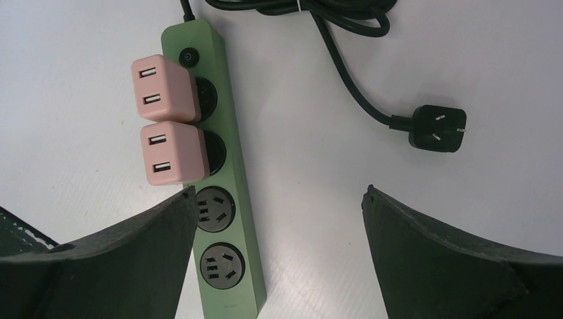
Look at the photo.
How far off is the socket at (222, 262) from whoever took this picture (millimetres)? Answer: 222 mm.
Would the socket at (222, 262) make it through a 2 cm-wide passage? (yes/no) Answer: No.
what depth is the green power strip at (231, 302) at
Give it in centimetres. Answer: 22.3 cm.
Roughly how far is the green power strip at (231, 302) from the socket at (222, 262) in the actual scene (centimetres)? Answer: 3.3 cm.
